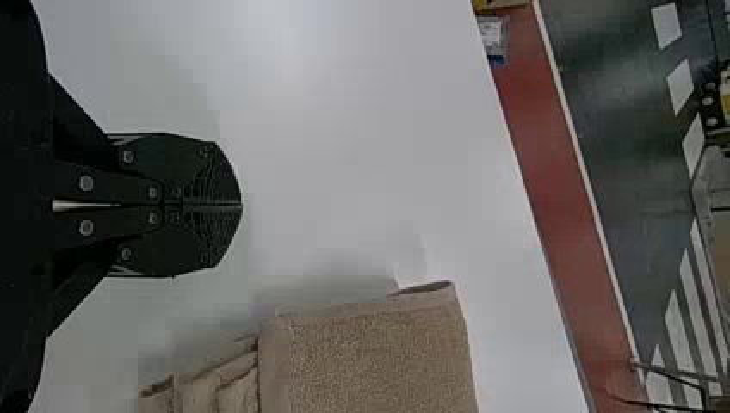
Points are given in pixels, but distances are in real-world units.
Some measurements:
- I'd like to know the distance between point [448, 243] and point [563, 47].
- 312 cm
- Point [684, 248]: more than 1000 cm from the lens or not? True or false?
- False
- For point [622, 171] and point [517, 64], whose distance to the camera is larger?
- Point [622, 171]
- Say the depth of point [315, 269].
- 25 cm
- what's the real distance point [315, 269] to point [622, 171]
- 397 cm
